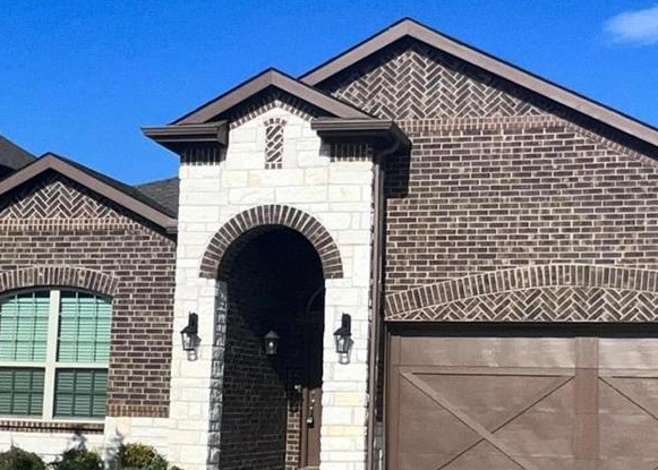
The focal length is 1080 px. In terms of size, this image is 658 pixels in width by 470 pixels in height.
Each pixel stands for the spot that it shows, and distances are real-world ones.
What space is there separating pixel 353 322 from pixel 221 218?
7.70 feet

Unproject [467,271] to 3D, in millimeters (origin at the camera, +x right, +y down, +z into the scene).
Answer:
(1861, 487, 14491)

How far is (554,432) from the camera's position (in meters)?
14.1

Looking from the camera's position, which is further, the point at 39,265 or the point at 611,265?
the point at 39,265

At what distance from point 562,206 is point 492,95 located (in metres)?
1.87

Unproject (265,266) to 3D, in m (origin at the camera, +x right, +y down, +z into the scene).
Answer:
(-0.94, 0.48, 16.29)

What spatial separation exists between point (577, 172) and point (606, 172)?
386 mm

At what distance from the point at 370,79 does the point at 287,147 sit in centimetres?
175

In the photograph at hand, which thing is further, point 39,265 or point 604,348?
point 39,265

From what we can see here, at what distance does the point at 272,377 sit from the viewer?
54.0 feet

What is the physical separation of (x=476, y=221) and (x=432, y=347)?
1.82 meters

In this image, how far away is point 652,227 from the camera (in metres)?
13.9

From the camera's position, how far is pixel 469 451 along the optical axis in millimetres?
14336

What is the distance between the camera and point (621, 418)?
13.8 meters

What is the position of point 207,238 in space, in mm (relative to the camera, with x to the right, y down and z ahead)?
(-1646, 49, 14895)

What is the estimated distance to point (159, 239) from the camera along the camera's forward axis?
16066 millimetres

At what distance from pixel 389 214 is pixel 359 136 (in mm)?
1209

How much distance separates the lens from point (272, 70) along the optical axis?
14.7 meters

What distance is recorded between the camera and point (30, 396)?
16349 mm

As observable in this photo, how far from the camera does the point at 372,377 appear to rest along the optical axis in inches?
558
